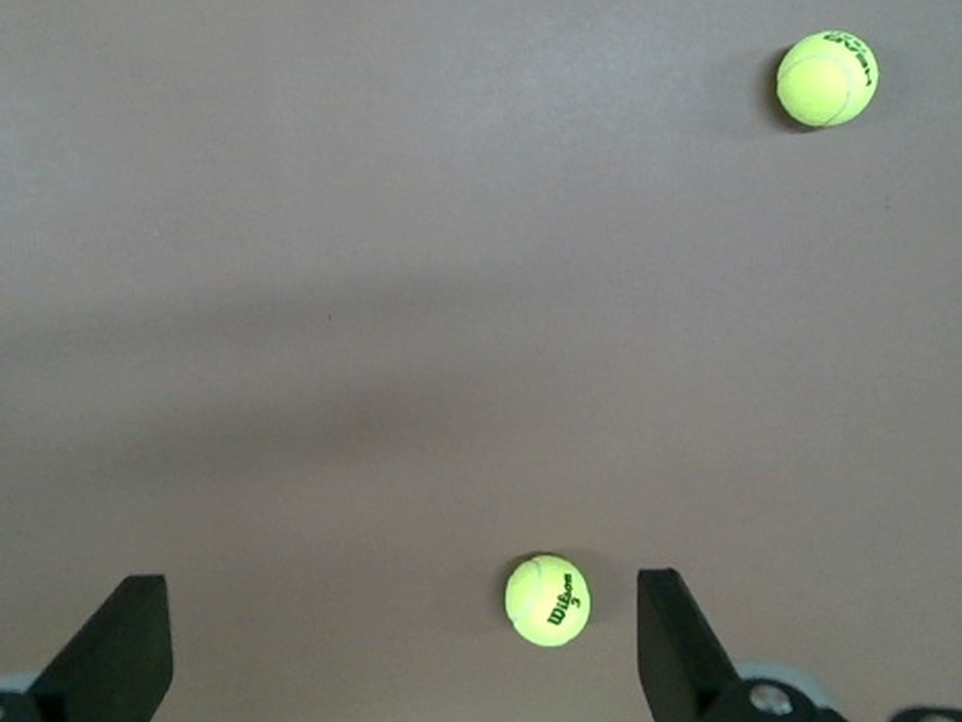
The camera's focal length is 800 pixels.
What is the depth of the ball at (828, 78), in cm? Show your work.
Actual size ≈ 6.5 cm
Opposite edges: (828, 31), (828, 126)
Apparent size = 126 − 31 = 95 px
Depth = focal length × actual size ÷ apparent size = 800 × 6.5 ÷ 95 = 54.7 cm
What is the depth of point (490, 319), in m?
0.639
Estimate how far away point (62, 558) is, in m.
0.681
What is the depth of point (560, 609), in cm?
61.9
